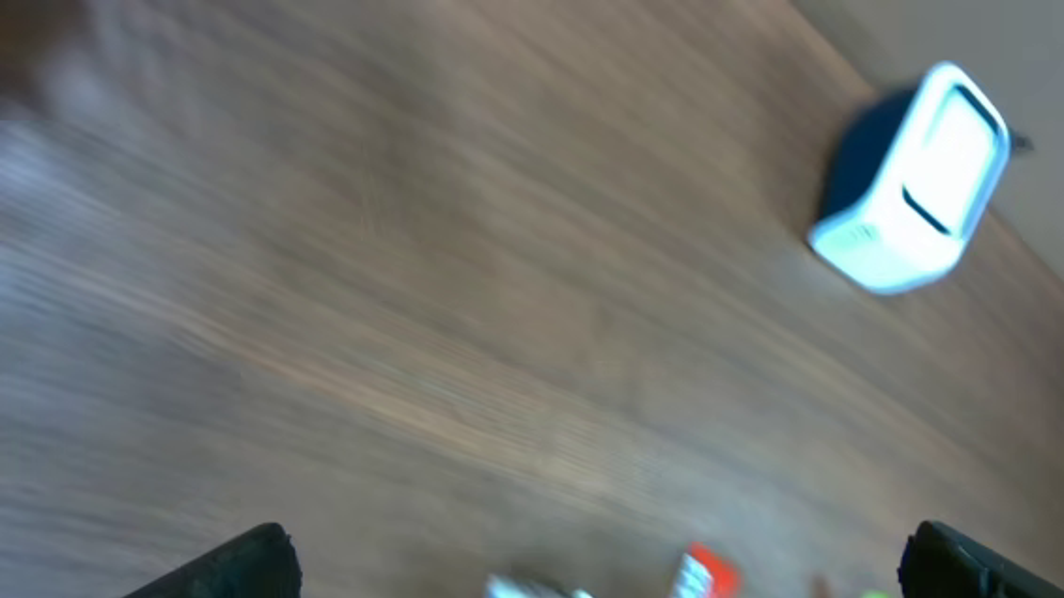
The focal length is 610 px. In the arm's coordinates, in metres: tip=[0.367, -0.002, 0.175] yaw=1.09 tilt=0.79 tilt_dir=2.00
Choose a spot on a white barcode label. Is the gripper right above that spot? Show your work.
White barcode label: at (690, 589)
Going straight down, the gripper lands at: (361, 473)
Gap right in the image ≈ 0.176 m
Gap up in the image ≈ -0.069 m
Image right, in the arm's axes = (cos(yaw), sin(yaw)) = (cos(1.09), sin(1.09)) = (0.462, 0.887)
Image up, in the arm's axes = (-sin(yaw), cos(yaw)) = (-0.887, 0.462)
Move = gap right × image right + gap up × image up = 0.176 × (0.462, 0.887) + (-0.069) × (-0.887, 0.462) = (0.143, 0.124) m
Target = tip + move = (0.367, -0.002) + (0.143, 0.124) = (0.510, 0.122) m
Length of the move = √(0.143² + 0.124²) = 0.189 m
Lined up (within 0.02 m)? 0.189 ≥ 0.02, so no
